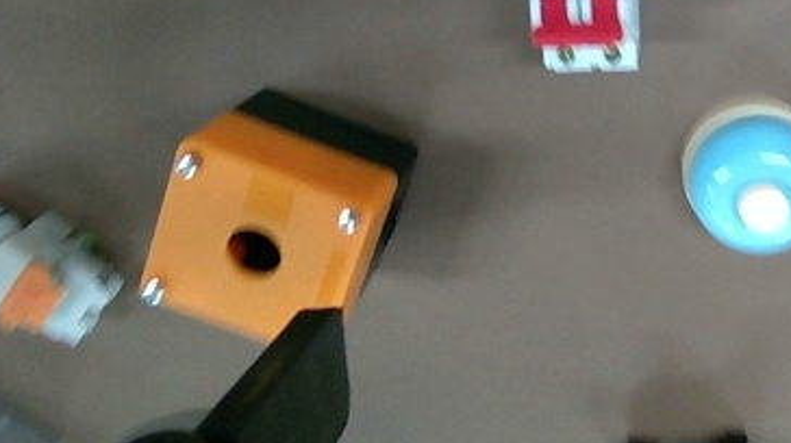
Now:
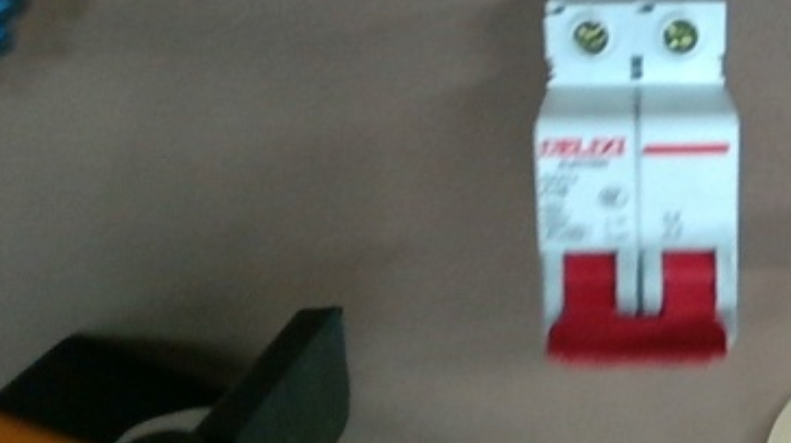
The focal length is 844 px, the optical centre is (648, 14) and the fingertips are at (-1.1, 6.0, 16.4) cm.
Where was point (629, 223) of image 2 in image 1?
out of view
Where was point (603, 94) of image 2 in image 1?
out of view
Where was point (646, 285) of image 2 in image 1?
[582, 9]
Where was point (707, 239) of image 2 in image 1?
out of view
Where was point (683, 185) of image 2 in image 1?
out of view
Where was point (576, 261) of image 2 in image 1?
out of view
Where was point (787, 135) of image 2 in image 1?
out of view
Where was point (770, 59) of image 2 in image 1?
out of view
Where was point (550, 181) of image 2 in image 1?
out of view
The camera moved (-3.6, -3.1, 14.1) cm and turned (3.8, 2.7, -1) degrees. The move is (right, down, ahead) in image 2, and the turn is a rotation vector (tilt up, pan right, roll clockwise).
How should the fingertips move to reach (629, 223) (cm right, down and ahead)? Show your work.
Same point in image 1: out of view, so can't triangulate
Depth by eye ≈ 14.7 cm
Right of the camera = (x − centre x) × depth / focal length = (629 − 648) × 14.7 / 844 = -0.3 cm
Down from the camera = (y − centre y) × depth / focal length = (223 − 14) × 14.7 / 844 = 3.6 cm
Offset = (right, down, depth) − fingertips = (-0.3, 3.6, 14.7) − (-1.1, 6.0, 16.4) = (0.8, -2.4, -1.7) cm
Is that point where the fingertips would close? no
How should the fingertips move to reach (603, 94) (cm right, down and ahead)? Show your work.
Same point in image 1: out of view, so can't triangulate
Depth by eye ≈ 16.0 cm
Right of the camera = (x − centre x) × depth / focal length = (603 − 648) × 16.0 / 844 = -0.9 cm
Down from the camera = (y − centre y) × depth / focal length = (94 − 14) × 16.0 / 844 = 1.5 cm
Offset = (right, down, depth) − fingertips = (-0.9, 1.5, 16.0) − (-1.1, 6.0, 16.4) = (0.2, -4.5, -0.4) cm
Is that point where the fingertips would close? no
